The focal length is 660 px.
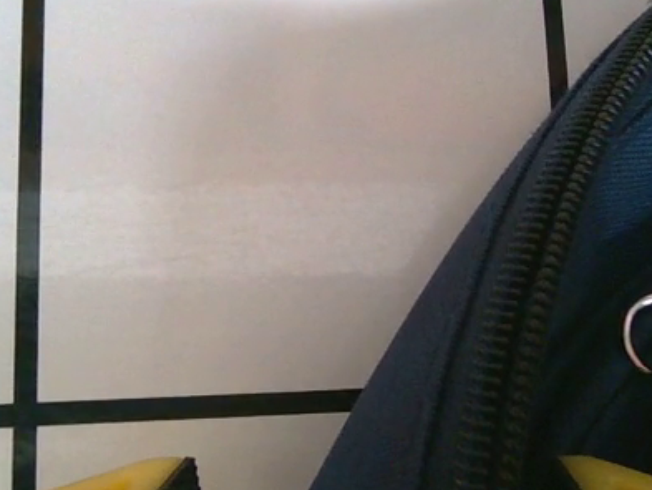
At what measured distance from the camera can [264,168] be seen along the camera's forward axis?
0.121m

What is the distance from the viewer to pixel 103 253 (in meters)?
0.118

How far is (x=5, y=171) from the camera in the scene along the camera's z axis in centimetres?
11.9

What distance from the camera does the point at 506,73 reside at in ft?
0.414

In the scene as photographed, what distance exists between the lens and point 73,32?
12.3 centimetres

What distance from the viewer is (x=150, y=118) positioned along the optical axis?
12.1 cm

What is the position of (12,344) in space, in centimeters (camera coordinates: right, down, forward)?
(-5.4, 1.7, 11.5)

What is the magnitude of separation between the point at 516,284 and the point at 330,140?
0.184 ft

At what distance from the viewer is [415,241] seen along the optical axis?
4.77 inches

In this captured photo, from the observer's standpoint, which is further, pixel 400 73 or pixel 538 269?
pixel 400 73

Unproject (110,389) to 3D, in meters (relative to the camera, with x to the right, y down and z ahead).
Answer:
(-0.037, 0.025, 0.115)

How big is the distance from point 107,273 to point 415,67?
2.69 inches

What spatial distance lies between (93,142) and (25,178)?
1.3 cm

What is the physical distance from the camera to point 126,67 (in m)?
0.122

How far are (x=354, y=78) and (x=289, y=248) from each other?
0.113 ft

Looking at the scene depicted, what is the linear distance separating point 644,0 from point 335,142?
7.0 cm

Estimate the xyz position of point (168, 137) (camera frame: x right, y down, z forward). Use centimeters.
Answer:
(-2.9, -2.0, 12.1)

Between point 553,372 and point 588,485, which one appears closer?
point 588,485

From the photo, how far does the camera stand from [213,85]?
12.3 cm
